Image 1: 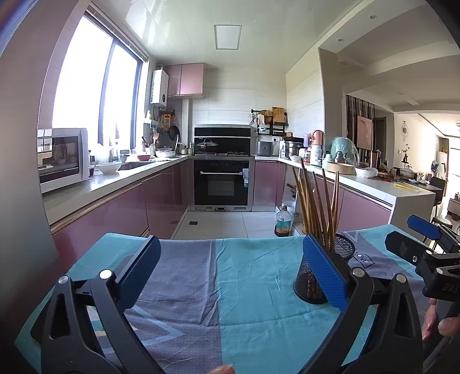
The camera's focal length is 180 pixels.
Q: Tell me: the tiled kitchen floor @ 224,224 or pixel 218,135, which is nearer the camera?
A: the tiled kitchen floor @ 224,224
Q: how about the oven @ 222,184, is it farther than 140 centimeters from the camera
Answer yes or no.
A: yes
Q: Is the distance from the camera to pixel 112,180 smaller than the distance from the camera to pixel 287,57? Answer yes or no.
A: yes
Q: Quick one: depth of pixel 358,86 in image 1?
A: 216 centimeters
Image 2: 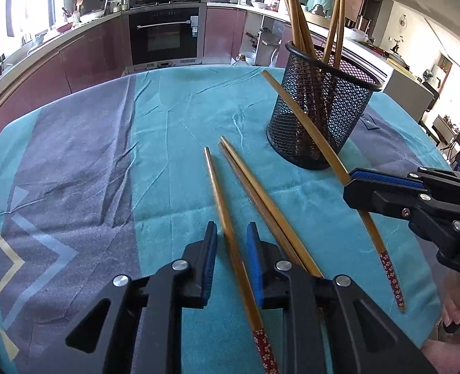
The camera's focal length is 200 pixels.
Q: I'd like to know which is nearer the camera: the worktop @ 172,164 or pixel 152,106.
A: the worktop @ 172,164
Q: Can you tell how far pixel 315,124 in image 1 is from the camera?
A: 179 centimeters
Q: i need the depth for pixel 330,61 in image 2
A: 14 centimeters
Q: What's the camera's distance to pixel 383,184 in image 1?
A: 75 centimeters
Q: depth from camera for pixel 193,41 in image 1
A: 159 centimeters
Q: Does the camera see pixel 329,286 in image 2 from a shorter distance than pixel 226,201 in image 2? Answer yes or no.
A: yes
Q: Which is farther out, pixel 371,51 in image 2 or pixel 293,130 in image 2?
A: pixel 371,51 in image 2
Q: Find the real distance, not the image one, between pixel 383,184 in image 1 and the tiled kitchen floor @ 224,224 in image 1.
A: 168 centimeters
